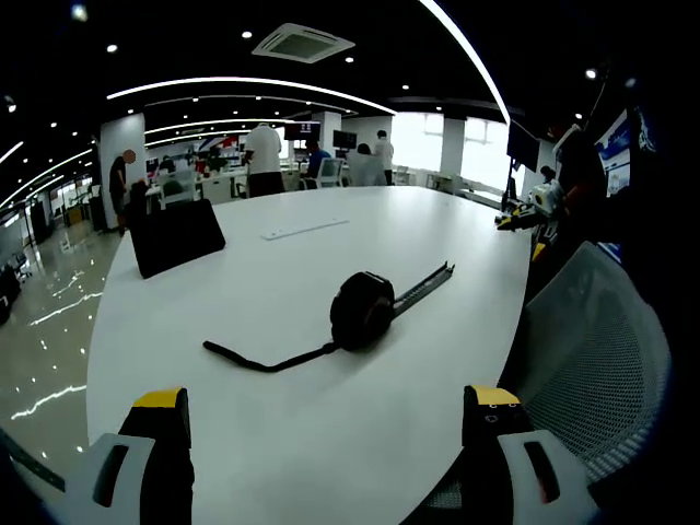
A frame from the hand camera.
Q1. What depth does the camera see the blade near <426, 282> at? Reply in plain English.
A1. Estimated at 41.3 centimetres.

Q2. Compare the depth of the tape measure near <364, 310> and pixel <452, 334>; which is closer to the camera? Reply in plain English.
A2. The tape measure near <364, 310> is in front.

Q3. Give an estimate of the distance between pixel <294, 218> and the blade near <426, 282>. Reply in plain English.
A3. Just about 48.6 centimetres.

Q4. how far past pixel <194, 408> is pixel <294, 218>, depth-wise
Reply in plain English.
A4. 54.9 centimetres farther.

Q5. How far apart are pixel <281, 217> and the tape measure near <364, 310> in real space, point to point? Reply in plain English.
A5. Just about 58.7 centimetres.

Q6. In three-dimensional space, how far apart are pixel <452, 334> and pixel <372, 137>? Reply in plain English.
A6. Estimated: 730.8 centimetres.

